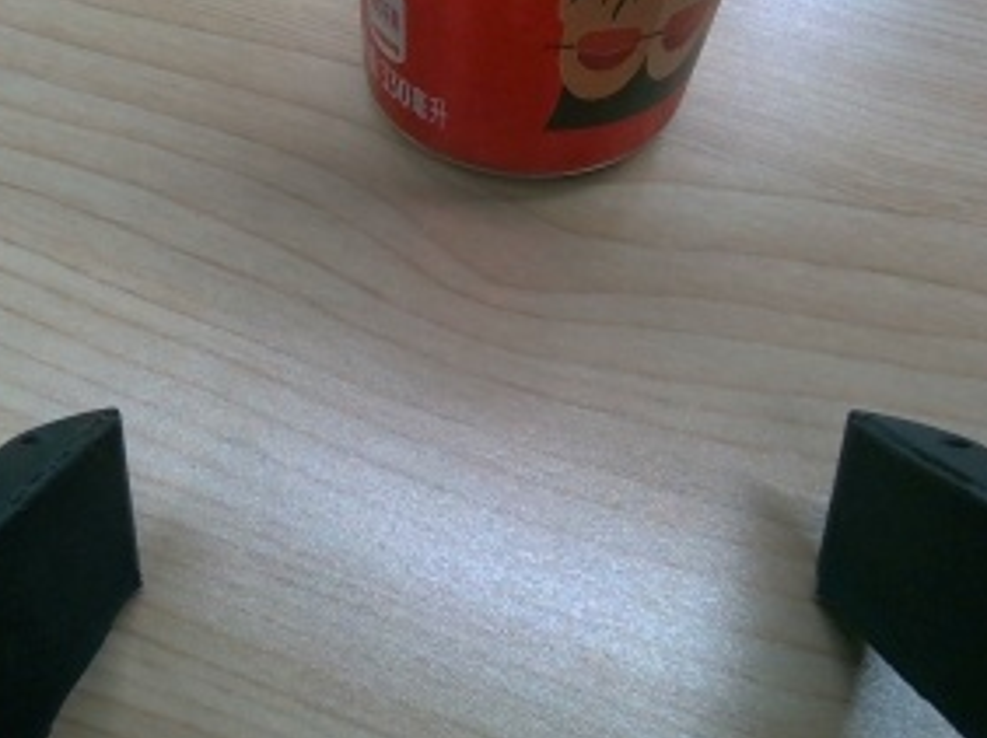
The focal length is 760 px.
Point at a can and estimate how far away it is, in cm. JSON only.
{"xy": [530, 75], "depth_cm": 10.8}
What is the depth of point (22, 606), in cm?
6.7
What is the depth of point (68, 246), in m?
0.12
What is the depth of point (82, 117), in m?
0.14
